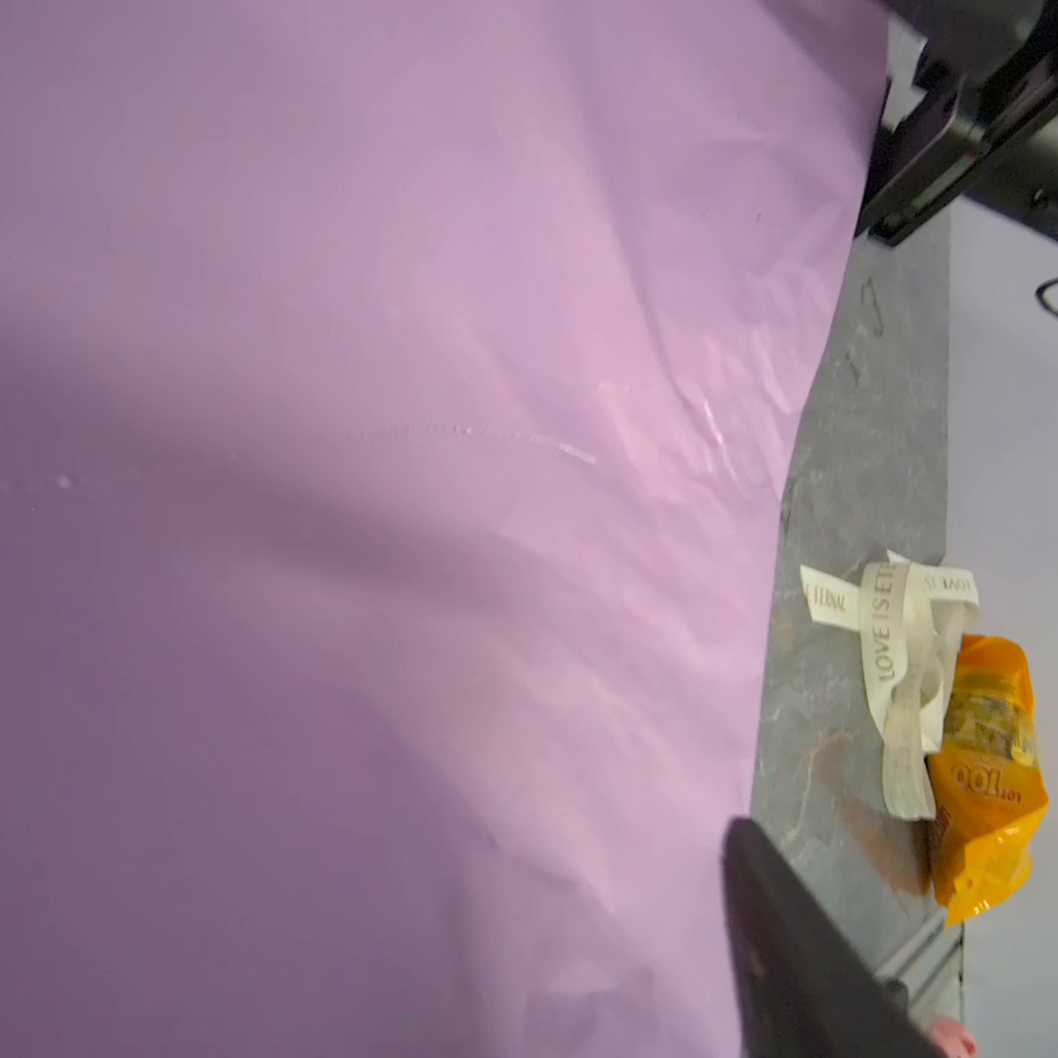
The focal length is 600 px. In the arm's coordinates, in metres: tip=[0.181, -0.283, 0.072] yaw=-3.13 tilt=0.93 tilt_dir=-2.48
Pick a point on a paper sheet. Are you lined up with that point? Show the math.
Paper sheet: at (260, 354)
Where the gripper would land if it went straight down: (362, 777)
Error right in the picture ≈ -0.025 m
Error up in the picture ≈ 0.081 m
Picture right, in the arm's axes = (cos(yaw), sin(yaw)) = (cos(-3.13), sin(-3.13)) = (-1.000, -0.012)
Picture up, in the arm's axes = (-sin(yaw), cos(yaw)) = (0.012, -1.000)
Move = error right × picture right + error up × picture up = -0.025 × (-1.000, -0.012) + 0.081 × (0.012, -1.000) = (0.026, -0.081) m
Goal = tip + move = (0.181, -0.283) + (0.026, -0.081) = (0.207, -0.364) m
Length of the move = √(0.026² + (-0.081)²) = 0.085 m
Lined up (within 0.02 m)? 0.085 ≥ 0.02, so no
